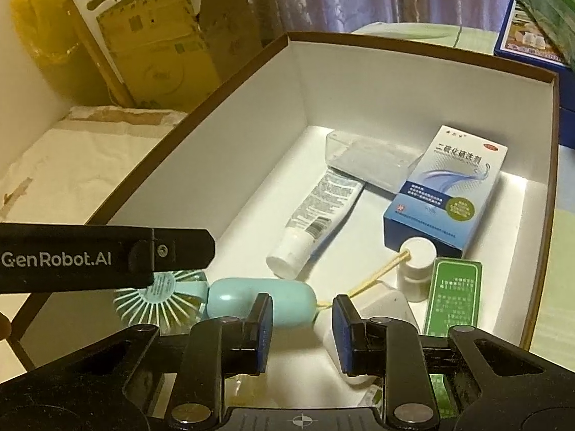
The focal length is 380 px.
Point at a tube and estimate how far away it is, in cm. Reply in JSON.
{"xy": [334, 194], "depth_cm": 33.3}
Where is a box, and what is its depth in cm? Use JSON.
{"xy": [177, 43], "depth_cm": 91.5}
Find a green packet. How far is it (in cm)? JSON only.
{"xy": [456, 279], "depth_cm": 20.8}
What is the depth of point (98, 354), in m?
0.075
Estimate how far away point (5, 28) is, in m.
0.921
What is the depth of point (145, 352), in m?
0.078
